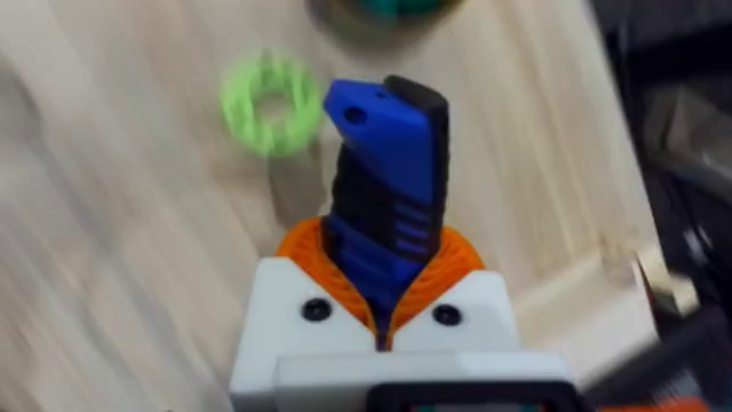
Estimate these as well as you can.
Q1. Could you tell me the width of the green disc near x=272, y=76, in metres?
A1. around 0.087 metres

